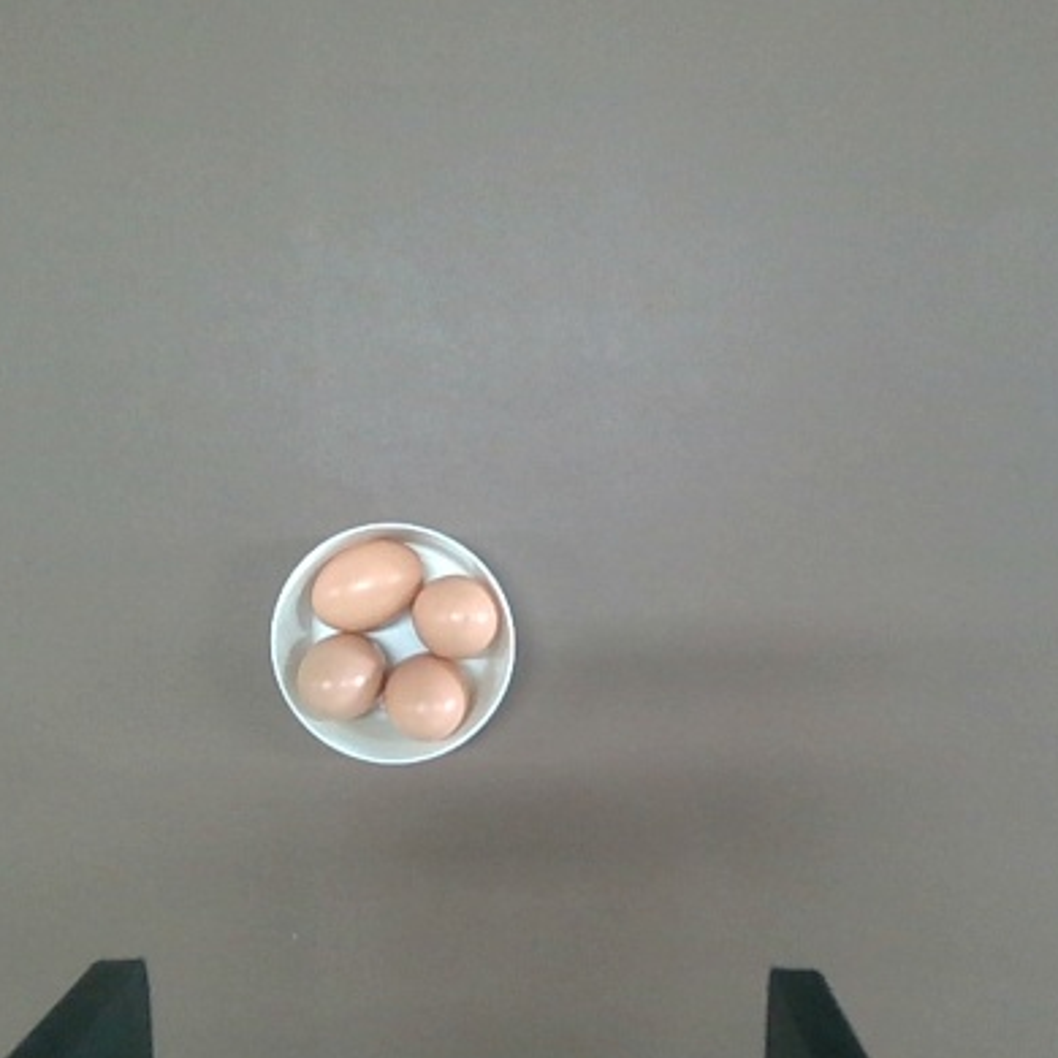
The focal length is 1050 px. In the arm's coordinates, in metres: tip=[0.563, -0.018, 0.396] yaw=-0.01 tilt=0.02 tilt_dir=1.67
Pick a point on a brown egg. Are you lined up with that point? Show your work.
Brown egg: at (427, 698)
Going straight down, the gripper lands at: (511, 659)
Gap right in the image ≈ -0.041 m
Gap up in the image ≈ -0.017 m
Image right, in the arm's axes = (cos(yaw), sin(yaw)) = (cos(-0.01), sin(-0.01)) = (1.000, -0.010)
Image up, in the arm's axes = (-sin(yaw), cos(yaw)) = (0.010, 1.000)
Move = gap right · image right + gap up · image up = -0.041 · (1.000, -0.010) + (-0.017) · (0.010, 1.000) = (-0.041, -0.017) m
Target = tip + move = (0.563, -0.018) + (-0.041, -0.017) = (0.522, -0.035) m
Length of the move = √((-0.041)² + (-0.017)²) = 0.044 m
Lined up (within 0.02 m)? 0.044 ≥ 0.02, so no
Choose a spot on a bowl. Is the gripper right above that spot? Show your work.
Bowl: at (364, 739)
Going straight down, the gripper lands at: (511, 659)
Gap right in the image ≈ -0.074 m
Gap up in the image ≈ -0.039 m
Image right, in the arm's axes = (cos(yaw), sin(yaw)) = (cos(-0.01), sin(-0.01)) = (1.000, -0.010)
Image up, in the arm's axes = (-sin(yaw), cos(yaw)) = (0.010, 1.000)
Move = gap right · image right + gap up · image up = -0.074 · (1.000, -0.010) + (-0.039) · (0.010, 1.000) = (-0.074, -0.038) m
Target = tip + move = (0.563, -0.018) + (-0.074, -0.038) = (0.489, -0.056) m
Length of the move = √((-0.074)² + (-0.038)²) = 0.083 m
Lined up (within 0.02 m)? 0.083 ≥ 0.02, so no
